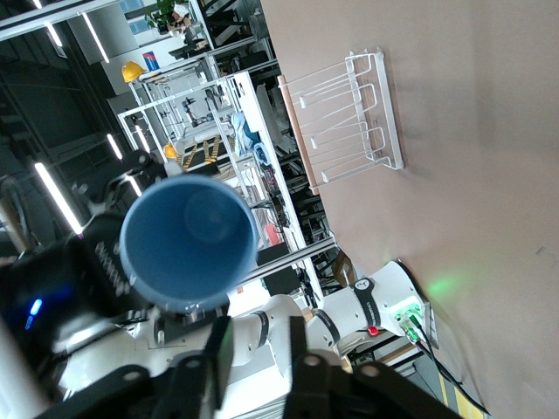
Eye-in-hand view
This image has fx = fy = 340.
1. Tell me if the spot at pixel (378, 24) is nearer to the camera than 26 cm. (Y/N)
N
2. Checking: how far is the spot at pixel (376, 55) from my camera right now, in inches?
23.9 in
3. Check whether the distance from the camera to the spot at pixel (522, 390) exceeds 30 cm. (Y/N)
Y
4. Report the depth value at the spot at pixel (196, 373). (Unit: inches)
4.4 in
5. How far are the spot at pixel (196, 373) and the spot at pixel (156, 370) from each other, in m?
0.196 m
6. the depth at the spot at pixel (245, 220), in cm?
22.8 cm
